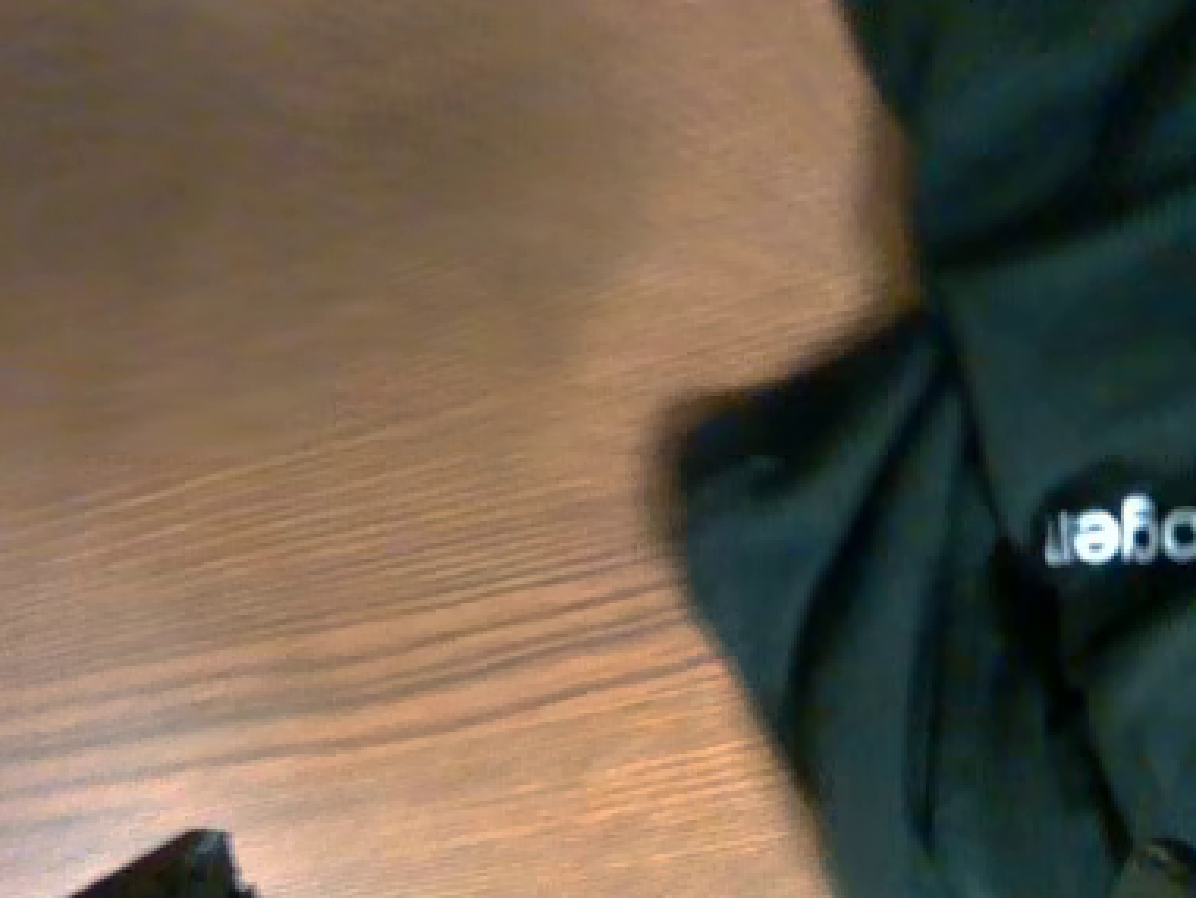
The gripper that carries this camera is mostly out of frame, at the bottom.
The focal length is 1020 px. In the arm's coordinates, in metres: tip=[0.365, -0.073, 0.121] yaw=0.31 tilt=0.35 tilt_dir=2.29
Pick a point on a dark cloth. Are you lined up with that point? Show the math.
Dark cloth: pixel (1103, 613)
Going straight down, the gripper lands at: (762, 623)
Error right in the picture ≈ 0.065 m
Error up in the picture ≈ 0.006 m
Picture right, in the arm's axes = (cos(yaw), sin(yaw)) = (cos(0.31), sin(0.31)) = (0.952, 0.305)
Picture up, in the arm's axes = (-sin(yaw), cos(yaw)) = (-0.305, 0.952)
Move = error right · picture right + error up · picture up = 0.065 · (0.952, 0.305) + 0.006 · (-0.305, 0.952) = (0.060, 0.026) m
Goal = tip + move = (0.365, -0.073) + (0.060, 0.026) = (0.425, -0.047) m
Length of the move = √(0.060² + 0.026²) = 0.065 m
Lined up (within 0.02 m)? 0.065 ≥ 0.02, so no
